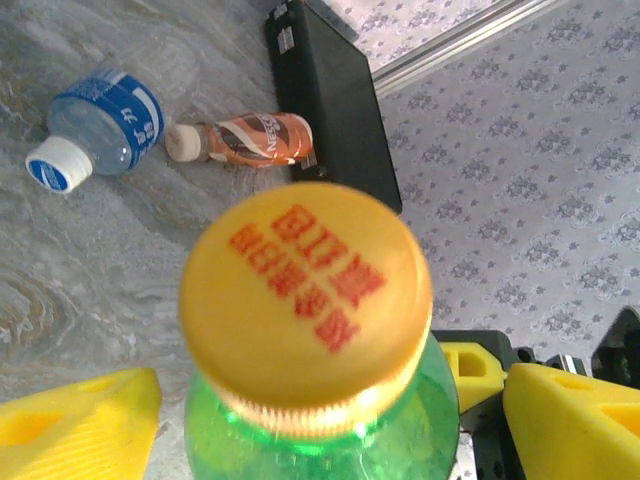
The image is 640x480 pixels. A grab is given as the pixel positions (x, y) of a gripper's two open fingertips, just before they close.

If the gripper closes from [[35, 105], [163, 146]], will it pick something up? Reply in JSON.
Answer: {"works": true}

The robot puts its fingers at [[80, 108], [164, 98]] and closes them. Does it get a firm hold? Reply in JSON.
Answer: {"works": false, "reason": "too_narrow"}

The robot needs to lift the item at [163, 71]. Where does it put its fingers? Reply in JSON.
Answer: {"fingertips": [[73, 64], [163, 156]]}

